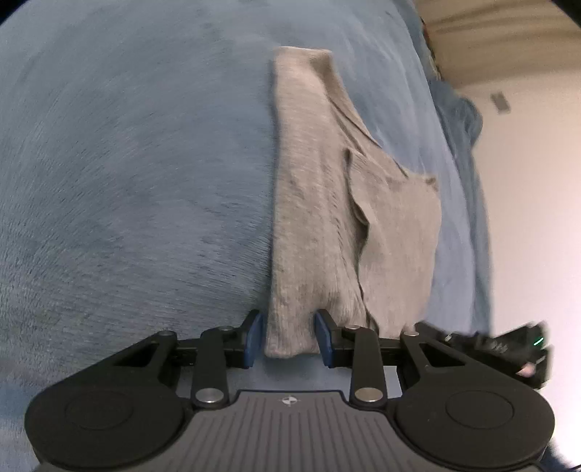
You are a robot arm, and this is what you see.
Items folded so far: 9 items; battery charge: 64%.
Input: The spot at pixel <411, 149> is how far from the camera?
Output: roughly 33.9 cm
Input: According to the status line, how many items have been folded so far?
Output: 9 items
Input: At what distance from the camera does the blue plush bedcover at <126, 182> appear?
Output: roughly 10.2 cm
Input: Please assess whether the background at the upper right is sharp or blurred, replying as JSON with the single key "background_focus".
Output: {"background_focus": "blurred"}
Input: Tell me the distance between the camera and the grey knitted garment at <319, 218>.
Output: roughly 16.4 cm
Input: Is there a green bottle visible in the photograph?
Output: No, there is no green bottle visible in the photograph.
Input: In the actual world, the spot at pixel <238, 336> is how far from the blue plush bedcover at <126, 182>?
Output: roughly 8.2 cm
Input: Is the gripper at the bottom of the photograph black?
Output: Yes, the gripper is black.
